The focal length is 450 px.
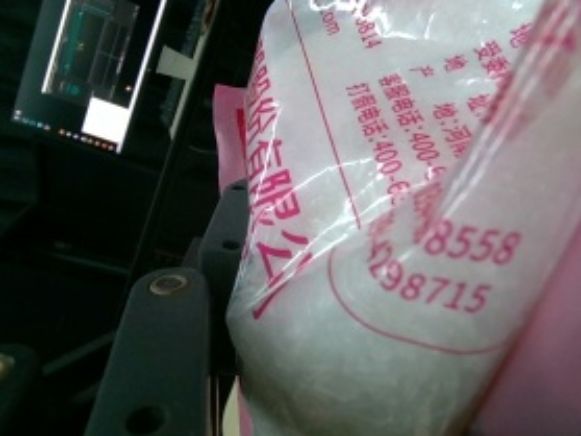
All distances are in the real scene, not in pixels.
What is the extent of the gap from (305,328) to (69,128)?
1.886 m

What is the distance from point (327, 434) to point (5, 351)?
0.162 feet

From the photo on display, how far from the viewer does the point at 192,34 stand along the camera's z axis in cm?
145.7

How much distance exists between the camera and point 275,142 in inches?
3.90

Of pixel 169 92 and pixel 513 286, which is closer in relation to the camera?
pixel 513 286

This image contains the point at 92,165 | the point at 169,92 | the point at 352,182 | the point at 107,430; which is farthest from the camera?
the point at 92,165

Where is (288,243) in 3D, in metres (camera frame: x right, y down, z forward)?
(0.000, 0.005, 0.085)

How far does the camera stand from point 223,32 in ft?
3.656

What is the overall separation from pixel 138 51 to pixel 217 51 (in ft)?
2.259

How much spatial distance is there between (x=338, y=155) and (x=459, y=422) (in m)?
0.052

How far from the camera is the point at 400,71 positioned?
94 mm

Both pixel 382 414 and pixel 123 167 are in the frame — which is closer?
pixel 382 414

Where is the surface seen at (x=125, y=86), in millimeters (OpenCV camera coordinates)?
(-608, -488, 1694)

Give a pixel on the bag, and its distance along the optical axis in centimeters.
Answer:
(450,205), 5.8 centimeters

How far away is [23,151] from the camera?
6.622 feet

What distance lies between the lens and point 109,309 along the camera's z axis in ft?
5.141

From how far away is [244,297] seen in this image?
8.1 cm

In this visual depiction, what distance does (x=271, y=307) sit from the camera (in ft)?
0.249
